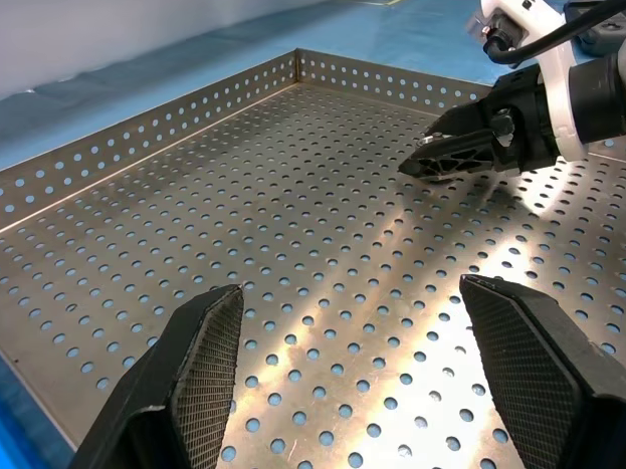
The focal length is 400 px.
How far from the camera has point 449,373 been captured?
0.192 metres

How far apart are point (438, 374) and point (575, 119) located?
0.176 m

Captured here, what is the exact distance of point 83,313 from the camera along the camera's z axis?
0.225 m

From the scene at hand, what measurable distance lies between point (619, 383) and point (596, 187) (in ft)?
1.004

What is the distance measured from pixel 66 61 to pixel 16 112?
125 mm

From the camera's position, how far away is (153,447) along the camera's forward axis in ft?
0.202

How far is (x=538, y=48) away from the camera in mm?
210

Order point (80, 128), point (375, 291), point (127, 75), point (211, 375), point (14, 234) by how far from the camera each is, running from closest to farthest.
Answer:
1. point (211, 375)
2. point (375, 291)
3. point (14, 234)
4. point (80, 128)
5. point (127, 75)

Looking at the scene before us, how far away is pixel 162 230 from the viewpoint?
0.281 metres

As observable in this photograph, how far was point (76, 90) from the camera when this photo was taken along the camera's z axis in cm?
49.2

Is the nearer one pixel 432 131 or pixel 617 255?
pixel 617 255

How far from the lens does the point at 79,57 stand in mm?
541

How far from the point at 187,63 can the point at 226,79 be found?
0.630 feet

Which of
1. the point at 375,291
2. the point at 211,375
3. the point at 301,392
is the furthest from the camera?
the point at 375,291

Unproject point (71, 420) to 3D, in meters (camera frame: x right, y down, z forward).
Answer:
(-0.110, 0.085, 0.179)

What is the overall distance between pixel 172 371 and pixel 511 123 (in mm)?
262

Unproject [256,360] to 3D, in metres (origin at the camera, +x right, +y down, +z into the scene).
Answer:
(-0.028, 0.063, 0.197)

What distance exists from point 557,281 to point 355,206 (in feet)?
0.452

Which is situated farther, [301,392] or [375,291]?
[375,291]

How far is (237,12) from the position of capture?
2.306ft

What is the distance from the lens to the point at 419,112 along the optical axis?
1.365 ft

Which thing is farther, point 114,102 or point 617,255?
point 114,102

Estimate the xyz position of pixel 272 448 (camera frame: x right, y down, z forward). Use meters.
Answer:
(-0.017, 0.091, 0.167)
